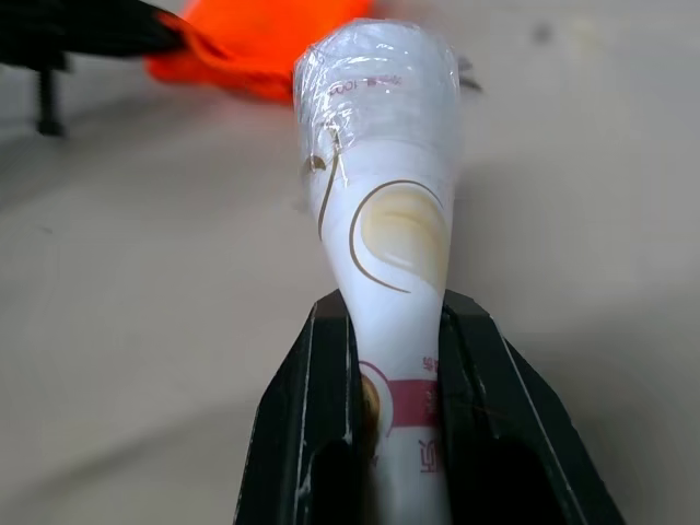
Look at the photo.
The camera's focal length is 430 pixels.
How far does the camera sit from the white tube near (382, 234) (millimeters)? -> 74 mm.
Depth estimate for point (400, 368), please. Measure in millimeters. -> 64 mm.
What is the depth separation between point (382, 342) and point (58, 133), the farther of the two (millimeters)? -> 171 mm.
